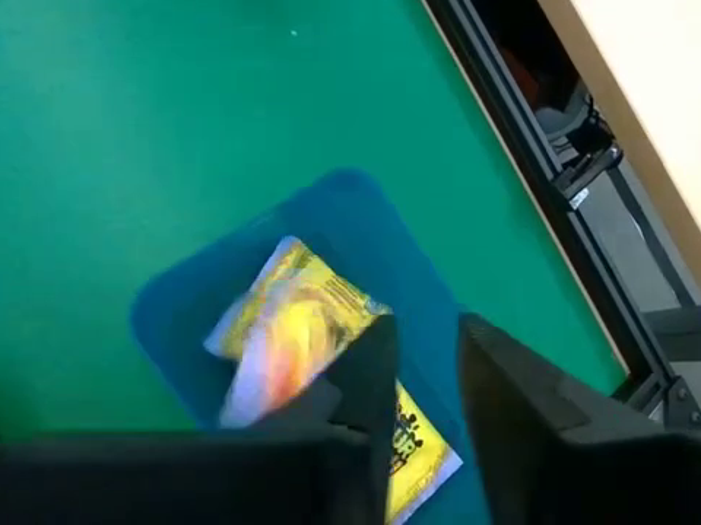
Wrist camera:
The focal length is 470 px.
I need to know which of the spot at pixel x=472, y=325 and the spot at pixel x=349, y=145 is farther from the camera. The spot at pixel x=349, y=145
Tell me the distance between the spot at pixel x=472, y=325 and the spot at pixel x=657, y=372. 32.6 cm
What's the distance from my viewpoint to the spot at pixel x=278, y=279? 24.4 cm
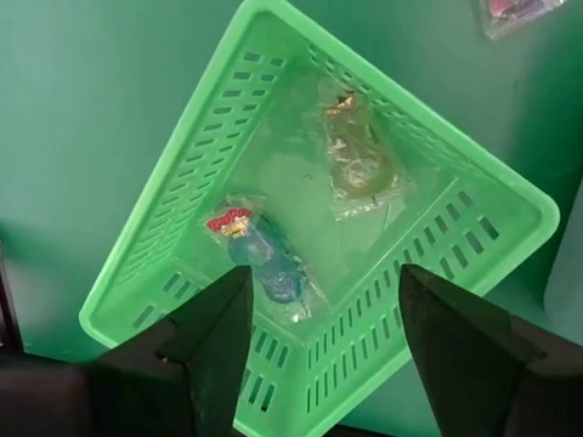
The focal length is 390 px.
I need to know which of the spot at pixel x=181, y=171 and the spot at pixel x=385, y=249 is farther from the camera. The spot at pixel x=385, y=249
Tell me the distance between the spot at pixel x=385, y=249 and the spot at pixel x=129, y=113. 13.5 cm
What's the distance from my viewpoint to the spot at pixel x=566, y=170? 15.8 cm
